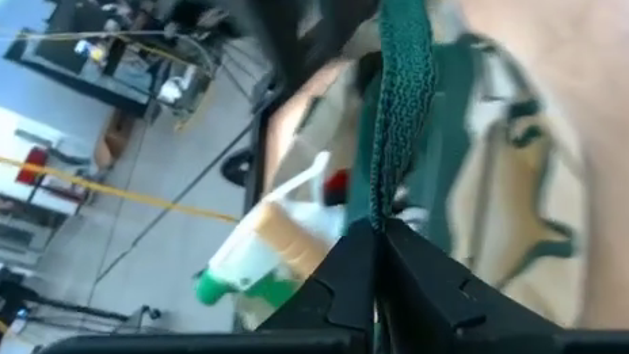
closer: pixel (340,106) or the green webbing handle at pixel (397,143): green webbing handle at pixel (397,143)
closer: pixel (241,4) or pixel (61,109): pixel (241,4)
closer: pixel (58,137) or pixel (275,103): pixel (275,103)
